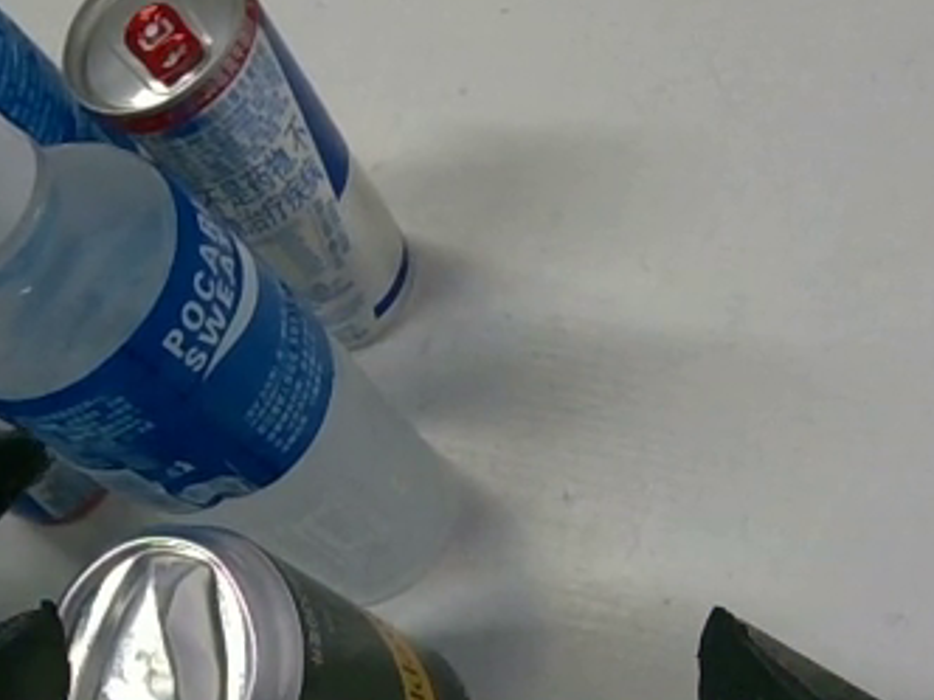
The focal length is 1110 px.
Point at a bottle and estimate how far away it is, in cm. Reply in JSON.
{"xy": [102, 313], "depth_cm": 20.6}
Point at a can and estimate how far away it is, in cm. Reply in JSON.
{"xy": [178, 60], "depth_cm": 27.0}
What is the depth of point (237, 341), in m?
0.230
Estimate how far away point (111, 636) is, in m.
0.206
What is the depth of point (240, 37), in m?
0.268
